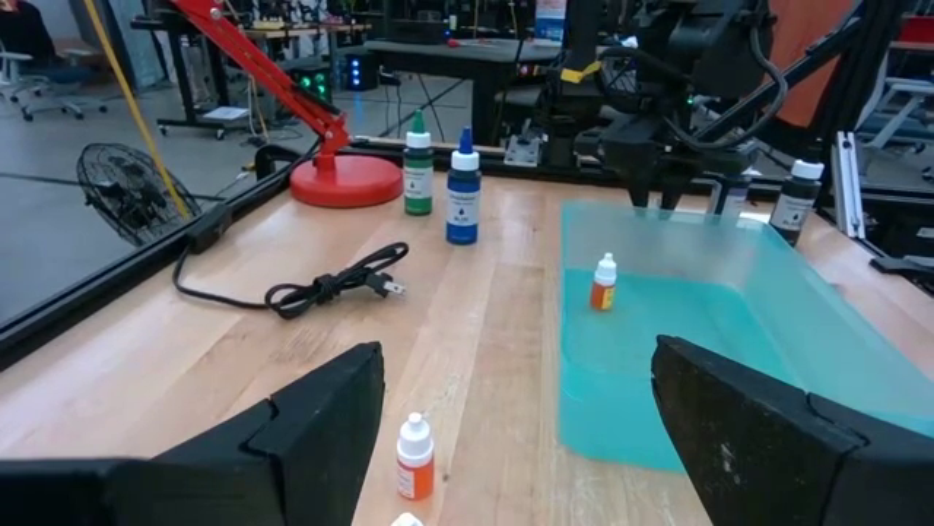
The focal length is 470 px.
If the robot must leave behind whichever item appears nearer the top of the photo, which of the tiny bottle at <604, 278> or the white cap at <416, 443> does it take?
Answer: the white cap
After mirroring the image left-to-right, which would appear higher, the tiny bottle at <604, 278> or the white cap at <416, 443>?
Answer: the tiny bottle
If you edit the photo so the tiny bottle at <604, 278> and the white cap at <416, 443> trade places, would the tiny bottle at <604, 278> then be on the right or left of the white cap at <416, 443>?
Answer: left
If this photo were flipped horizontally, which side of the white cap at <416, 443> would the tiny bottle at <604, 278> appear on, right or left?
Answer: left
